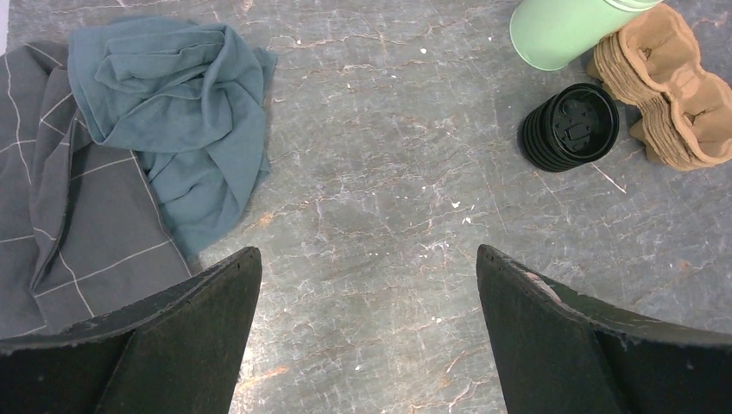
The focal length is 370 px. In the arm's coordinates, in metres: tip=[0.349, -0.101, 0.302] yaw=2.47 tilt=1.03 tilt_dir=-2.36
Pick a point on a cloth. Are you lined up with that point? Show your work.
Cloth: at (168, 77)
Where the gripper would land, going straight down: (324, 259)
Error right in the image ~ -0.151 m
Error up in the image ~ 0.169 m
Image right, in the arm's axes = (cos(yaw), sin(yaw)) = (cos(2.47), sin(2.47)) = (-0.783, 0.622)
Image up, in the arm's axes = (-sin(yaw), cos(yaw)) = (-0.622, -0.783)
Move = error right * image right + error up * image up = -0.151 * (-0.783, 0.622) + 0.169 * (-0.622, -0.783) = (0.013, -0.226) m
Goal = tip + move = (0.349, -0.101) + (0.013, -0.226) = (0.362, -0.327) m
Length of the move = sqrt(0.013**2 + (-0.226)**2) = 0.226 m
Lined up (within 0.02 m)? 0.226 >= 0.02, so no
